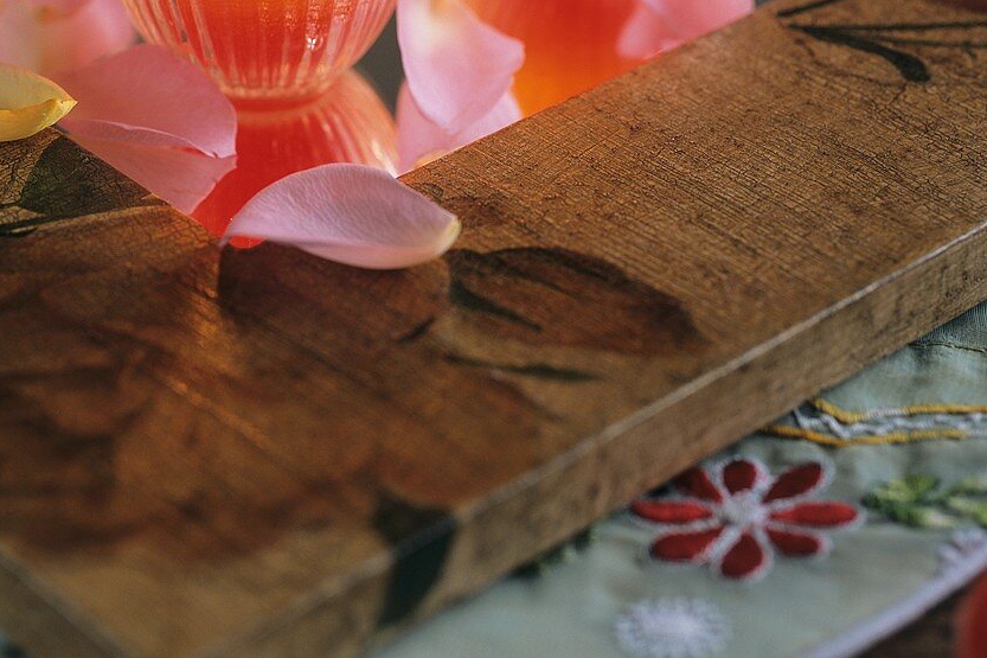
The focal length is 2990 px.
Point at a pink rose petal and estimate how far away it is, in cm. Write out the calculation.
Pixel: (348, 217)
Endpoints: (242, 206), (459, 230)
Span in the image = √((459 - 242)² + (230 - 206)²) = 218 px
Physical span ≈ 3.6 cm
Depth = focal length × physical span / span in the image = 2990 × 3.6 / 218 = 49.4 cm
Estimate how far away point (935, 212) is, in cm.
50.8
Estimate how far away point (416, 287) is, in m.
0.491
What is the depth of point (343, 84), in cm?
58.0
